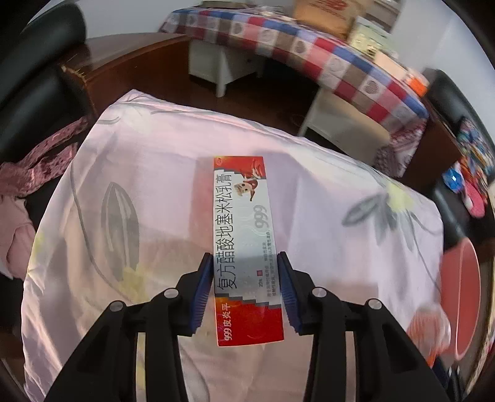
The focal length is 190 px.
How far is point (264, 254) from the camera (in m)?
0.117
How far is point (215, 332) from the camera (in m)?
0.115
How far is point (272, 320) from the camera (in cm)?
9.7
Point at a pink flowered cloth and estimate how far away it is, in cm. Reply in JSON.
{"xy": [154, 173], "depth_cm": 15.7}
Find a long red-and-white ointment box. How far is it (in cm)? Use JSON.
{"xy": [244, 234], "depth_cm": 12.3}
